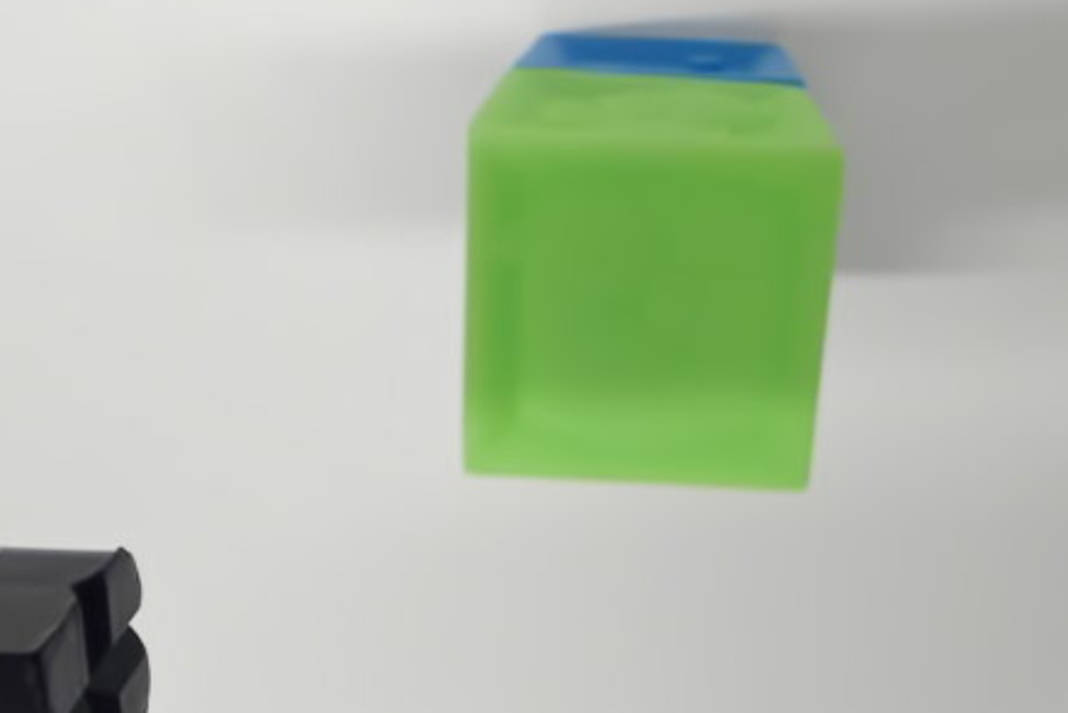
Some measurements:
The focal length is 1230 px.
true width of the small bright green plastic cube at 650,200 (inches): 2.1
